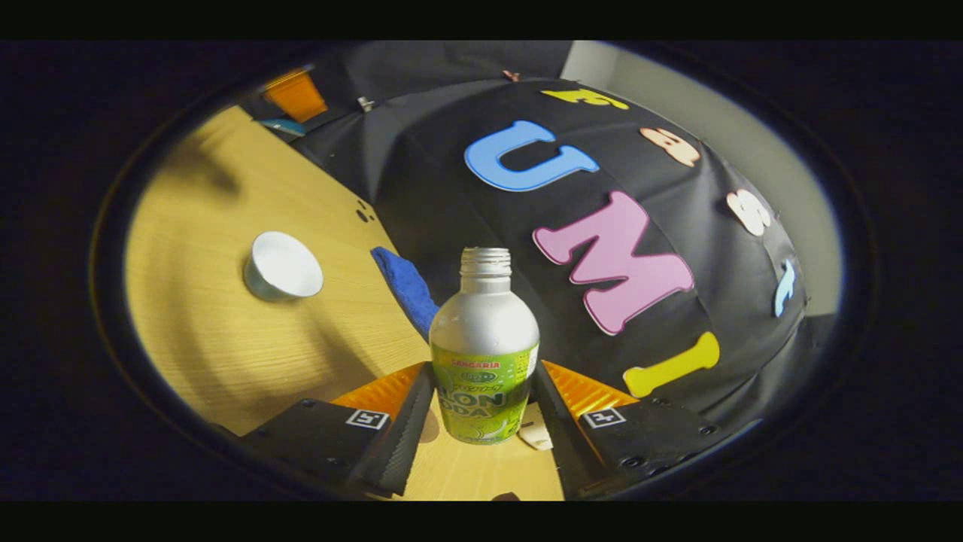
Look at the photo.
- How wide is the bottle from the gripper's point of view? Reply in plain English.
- Best guess: 5.6 cm.
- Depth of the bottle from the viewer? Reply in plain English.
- Roughly 11.3 cm from the viewpoint.
